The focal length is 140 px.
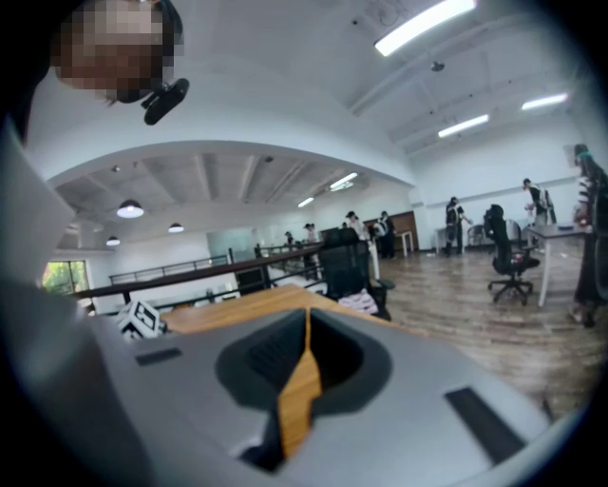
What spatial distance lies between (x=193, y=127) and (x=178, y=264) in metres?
5.902

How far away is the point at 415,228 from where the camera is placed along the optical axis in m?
4.305

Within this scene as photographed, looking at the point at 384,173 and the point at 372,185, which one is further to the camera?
the point at 372,185

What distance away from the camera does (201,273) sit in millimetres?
1013

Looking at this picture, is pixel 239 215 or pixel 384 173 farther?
pixel 239 215

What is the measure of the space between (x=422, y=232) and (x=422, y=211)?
68.7 cm

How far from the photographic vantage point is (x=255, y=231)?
613.7cm

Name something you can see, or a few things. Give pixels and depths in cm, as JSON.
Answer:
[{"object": "table", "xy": [247, 306], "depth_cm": 78.7}]

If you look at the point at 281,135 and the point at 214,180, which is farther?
the point at 214,180

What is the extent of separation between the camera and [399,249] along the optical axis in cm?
487.7

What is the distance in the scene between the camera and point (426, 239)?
3.901 meters

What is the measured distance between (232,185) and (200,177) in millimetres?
1460

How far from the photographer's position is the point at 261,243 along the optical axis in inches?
242.21

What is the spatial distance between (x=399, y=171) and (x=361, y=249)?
3149 mm

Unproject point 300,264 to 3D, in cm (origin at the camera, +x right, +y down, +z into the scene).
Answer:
(-19.8, 79.7, 418.6)

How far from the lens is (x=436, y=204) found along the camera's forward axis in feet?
11.426

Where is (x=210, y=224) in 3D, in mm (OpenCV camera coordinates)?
(-4060, -548, 5307)

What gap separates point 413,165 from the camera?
3761 millimetres
